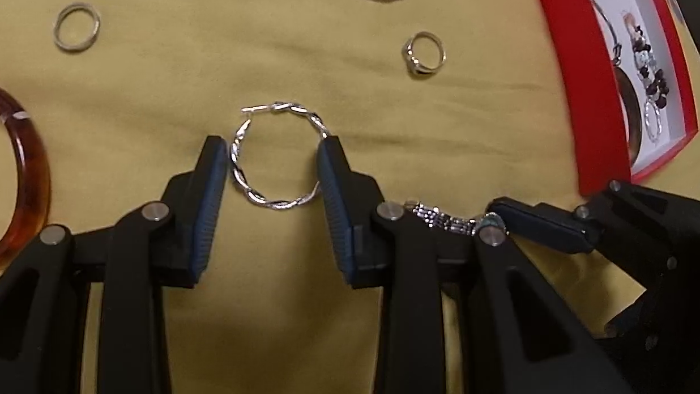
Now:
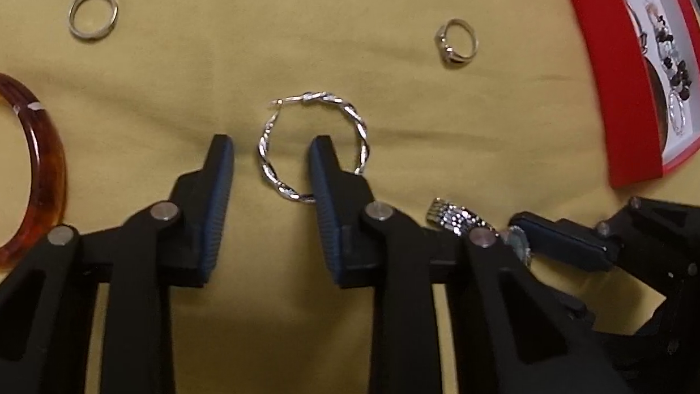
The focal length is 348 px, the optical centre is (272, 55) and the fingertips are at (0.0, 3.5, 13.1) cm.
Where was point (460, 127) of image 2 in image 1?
[426, 134]
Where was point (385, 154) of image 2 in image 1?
[362, 158]
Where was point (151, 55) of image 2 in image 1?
[133, 65]
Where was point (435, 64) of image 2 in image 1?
[402, 75]
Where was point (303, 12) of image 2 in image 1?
[279, 24]
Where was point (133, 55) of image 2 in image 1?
[115, 65]
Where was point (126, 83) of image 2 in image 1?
[109, 92]
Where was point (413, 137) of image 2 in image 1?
[385, 143]
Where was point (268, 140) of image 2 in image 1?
[240, 146]
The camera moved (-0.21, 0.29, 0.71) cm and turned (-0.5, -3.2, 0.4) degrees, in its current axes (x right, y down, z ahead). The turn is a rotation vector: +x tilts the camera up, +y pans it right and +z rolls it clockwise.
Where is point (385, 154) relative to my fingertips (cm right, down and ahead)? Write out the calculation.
Match in image 1: (362, 158)
Lens distortion: too large to triangulate
Estimated depth ≈ 11.1 cm
Right of the camera ≈ 3.9 cm
Down from the camera ≈ 3.4 cm
From the fingertips = (right, down, depth) − fingertips = (3.9, 3.4, 11.1) − (0.0, 3.5, 13.1) = (3.9, -0.1, -2.0) cm
If I closed now, would that point be between the fingertips? maybe
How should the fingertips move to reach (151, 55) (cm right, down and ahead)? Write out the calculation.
Match in image 1: (133, 65)
Lens distortion: small
Without the rotation = (133, 65) rotated by (0.5, 3.2, -0.4) degrees = (155, 63)
Shift in y = 63 − 55 = 8 px, too small to triangulate
Estimated depth ≈ 11.6 cm
Right of the camera ≈ -4.2 cm
Down from the camera ≈ 0.0 cm
From the fingertips = (right, down, depth) − fingertips = (-4.2, 0.0, 11.6) − (0.0, 3.5, 13.1) = (-4.2, -3.5, -1.5) cm
If I closed now, would that point be between the fingertips? no
